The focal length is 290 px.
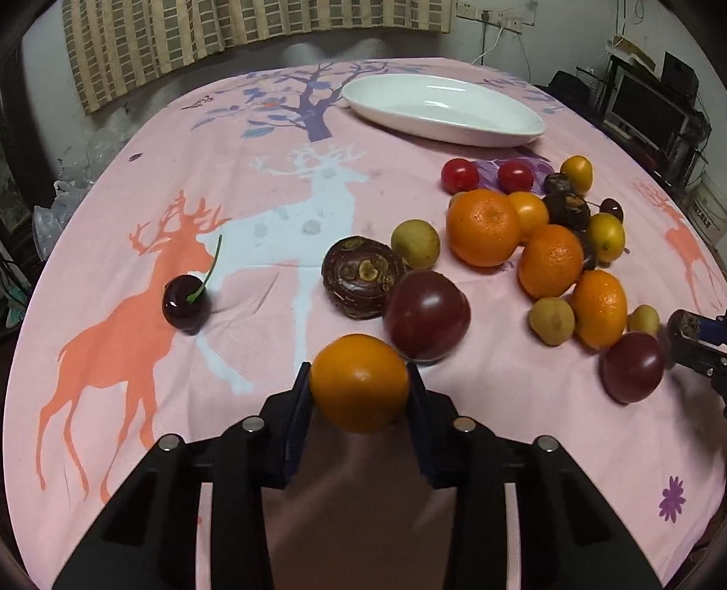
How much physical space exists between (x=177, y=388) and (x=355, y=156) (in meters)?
0.225

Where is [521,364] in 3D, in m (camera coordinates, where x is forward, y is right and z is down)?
(0.124, 0.079, 0.034)

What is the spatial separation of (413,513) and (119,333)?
0.620 feet

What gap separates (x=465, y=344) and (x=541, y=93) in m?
0.680

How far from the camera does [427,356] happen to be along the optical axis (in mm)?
118

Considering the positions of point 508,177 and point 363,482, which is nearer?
point 363,482

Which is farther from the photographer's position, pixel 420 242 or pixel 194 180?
pixel 194 180

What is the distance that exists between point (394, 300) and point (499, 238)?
71mm

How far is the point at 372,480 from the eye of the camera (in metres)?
0.097

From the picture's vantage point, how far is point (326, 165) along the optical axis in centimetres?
22.8

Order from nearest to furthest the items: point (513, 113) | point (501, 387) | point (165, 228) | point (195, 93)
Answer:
point (501, 387)
point (165, 228)
point (513, 113)
point (195, 93)

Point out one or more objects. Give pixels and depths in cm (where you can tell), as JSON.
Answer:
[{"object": "white oval dish", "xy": [443, 110], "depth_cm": 31.7}, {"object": "dark cherry", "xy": [186, 302], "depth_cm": 12.5}, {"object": "brown water chestnut", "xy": [362, 276]}, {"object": "small orange fruit", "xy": [360, 383], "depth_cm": 9.1}, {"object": "dark red-purple plum", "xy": [427, 314], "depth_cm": 11.0}]

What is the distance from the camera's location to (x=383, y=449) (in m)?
0.104

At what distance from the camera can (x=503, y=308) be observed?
0.472ft

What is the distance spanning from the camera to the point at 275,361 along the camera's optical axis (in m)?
0.128

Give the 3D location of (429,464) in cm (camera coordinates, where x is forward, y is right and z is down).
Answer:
(6.5, 1.8, 4.5)

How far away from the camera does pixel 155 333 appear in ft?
0.429

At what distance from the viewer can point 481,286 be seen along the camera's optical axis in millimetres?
154
